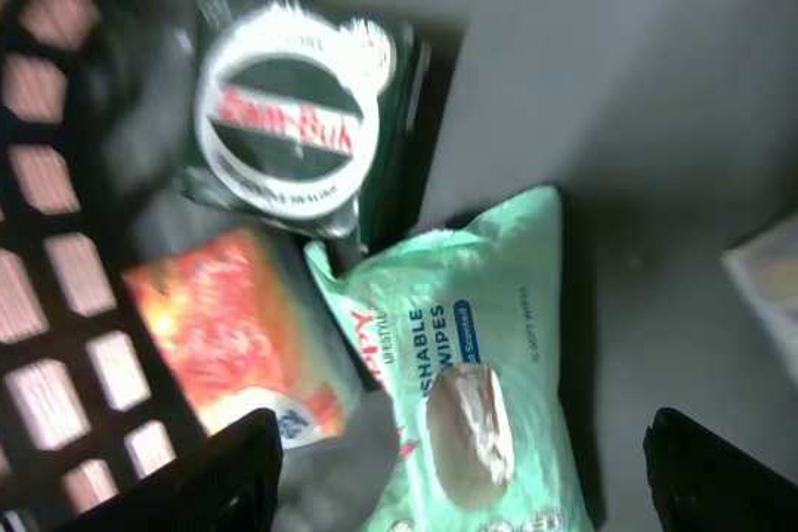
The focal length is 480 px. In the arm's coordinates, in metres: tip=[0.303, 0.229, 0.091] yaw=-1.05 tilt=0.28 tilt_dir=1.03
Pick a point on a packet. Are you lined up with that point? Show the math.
Packet: at (444, 308)
Spot straight below the gripper: (474, 358)
Error right in the image ~ -0.008 m
Error up in the image ~ 0.014 m
Image right, in the arm's axes = (cos(yaw), sin(yaw)) = (cos(-1.05), sin(-1.05)) = (0.498, -0.867)
Image up, in the arm's axes = (-sin(yaw), cos(yaw)) = (0.867, 0.498)
Move = error right * image right + error up * image up = -0.008 * (0.498, -0.867) + 0.014 * (0.867, 0.498) = (0.008, 0.014) m
New position = tip + move = (0.303, 0.229) + (0.008, 0.014) = (0.311, 0.243) m
Length of the move = sqrt(0.008**2 + 0.014**2) = 0.016 m
Lined up (within 0.02 m)? 0.016 < 0.02, so yes
